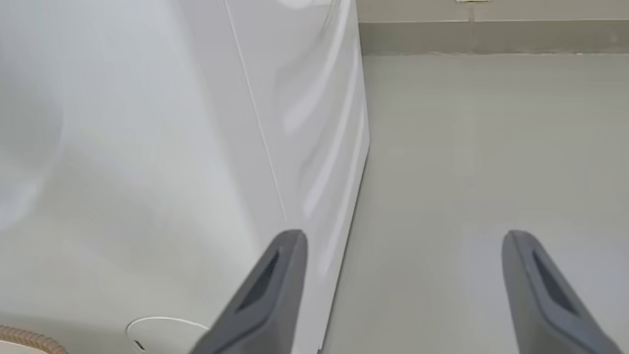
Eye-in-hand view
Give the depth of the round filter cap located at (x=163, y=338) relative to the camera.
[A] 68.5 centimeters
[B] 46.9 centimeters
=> [B]
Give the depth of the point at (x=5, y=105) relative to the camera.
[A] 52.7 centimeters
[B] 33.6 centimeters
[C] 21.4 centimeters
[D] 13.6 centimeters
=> [B]
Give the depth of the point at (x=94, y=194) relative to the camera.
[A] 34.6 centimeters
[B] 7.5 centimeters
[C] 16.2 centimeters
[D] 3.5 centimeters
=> [A]
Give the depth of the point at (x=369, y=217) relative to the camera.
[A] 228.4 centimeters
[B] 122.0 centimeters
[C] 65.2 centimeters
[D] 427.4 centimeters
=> [C]
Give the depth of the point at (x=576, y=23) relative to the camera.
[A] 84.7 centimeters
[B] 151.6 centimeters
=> [A]
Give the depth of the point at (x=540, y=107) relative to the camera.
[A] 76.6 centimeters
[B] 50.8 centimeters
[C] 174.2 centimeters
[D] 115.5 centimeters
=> [A]
